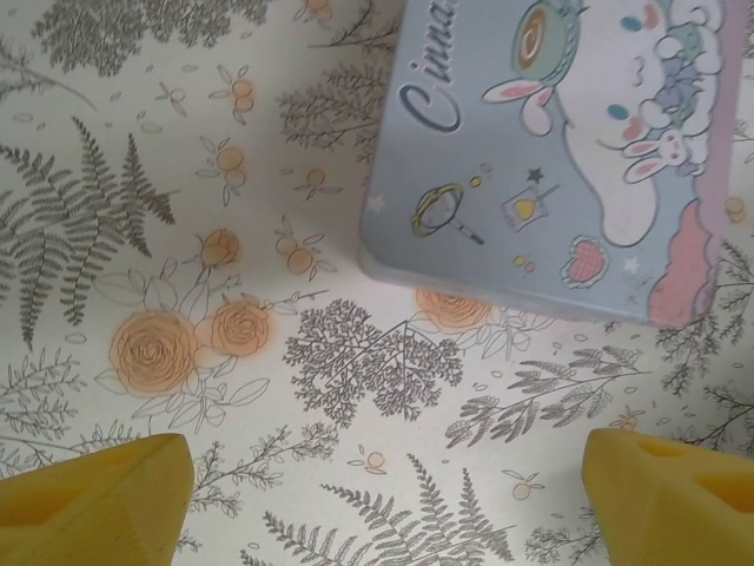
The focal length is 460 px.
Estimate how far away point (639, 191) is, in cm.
16.1
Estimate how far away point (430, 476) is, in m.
0.220
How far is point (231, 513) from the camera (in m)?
0.211
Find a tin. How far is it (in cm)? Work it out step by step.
Pixel: (553, 152)
Edges: (381, 128), (729, 166)
Span in pixels = √((729 − 381)² + (166 − 128)²) = 350 px
Actual span ≈ 12.7 cm
Depth = focal length × actual span / span in pixels = 460 × 12.7 / 350 = 16.7 cm
